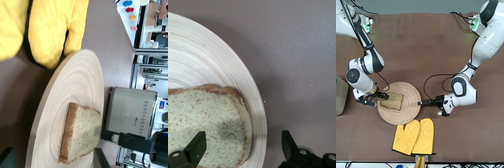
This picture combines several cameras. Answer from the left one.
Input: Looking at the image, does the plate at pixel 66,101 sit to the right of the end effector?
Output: Yep.
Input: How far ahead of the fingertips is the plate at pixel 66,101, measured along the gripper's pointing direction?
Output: ~12.7 cm.
